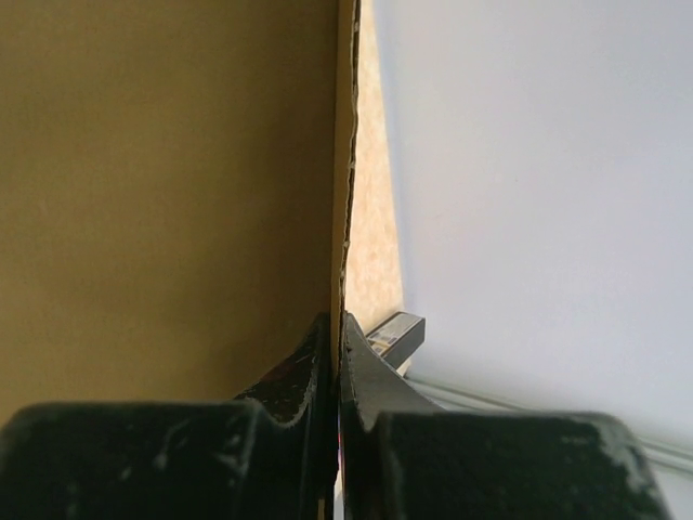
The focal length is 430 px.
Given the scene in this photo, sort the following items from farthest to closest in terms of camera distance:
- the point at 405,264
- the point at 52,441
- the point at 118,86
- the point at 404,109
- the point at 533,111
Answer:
the point at 405,264 → the point at 404,109 → the point at 533,111 → the point at 118,86 → the point at 52,441

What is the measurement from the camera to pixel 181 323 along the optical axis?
6.31 inches

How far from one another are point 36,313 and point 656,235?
0.585 metres

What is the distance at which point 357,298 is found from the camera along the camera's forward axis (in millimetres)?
562

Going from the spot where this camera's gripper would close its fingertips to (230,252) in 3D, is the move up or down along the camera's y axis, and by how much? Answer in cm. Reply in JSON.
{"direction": "up", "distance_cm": 2.4}

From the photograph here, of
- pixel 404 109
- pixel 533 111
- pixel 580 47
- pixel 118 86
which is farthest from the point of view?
pixel 404 109

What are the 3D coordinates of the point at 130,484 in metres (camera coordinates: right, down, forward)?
(-0.015, 0.016, 0.030)

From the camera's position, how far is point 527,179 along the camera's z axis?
530 millimetres

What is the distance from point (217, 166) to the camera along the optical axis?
151 mm

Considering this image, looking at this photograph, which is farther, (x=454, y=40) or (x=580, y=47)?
(x=454, y=40)

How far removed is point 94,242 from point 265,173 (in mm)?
67

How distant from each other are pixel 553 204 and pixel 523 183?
0.149 ft

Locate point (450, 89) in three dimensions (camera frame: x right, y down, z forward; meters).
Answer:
(0.128, -0.214, 0.518)

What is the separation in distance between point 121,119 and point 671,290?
60.6 cm

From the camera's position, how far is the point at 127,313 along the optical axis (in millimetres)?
157

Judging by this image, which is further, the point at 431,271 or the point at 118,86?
the point at 431,271

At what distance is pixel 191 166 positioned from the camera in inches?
5.93

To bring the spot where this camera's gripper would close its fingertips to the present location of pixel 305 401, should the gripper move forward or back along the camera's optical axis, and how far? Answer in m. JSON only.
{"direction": "back", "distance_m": 0.074}

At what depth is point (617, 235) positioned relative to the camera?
51.1 centimetres

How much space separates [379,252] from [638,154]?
324 millimetres

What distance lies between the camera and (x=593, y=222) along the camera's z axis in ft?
1.697

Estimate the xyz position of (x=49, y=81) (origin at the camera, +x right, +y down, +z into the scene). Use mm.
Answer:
(-101, -62, 142)

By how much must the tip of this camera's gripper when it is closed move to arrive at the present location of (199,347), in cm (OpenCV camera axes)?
(-5.2, 1.2, 1.3)

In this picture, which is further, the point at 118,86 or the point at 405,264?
the point at 405,264

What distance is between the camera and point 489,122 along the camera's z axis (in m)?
0.517

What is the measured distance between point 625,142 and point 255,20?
0.464 metres

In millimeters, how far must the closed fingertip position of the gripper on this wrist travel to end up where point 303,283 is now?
18
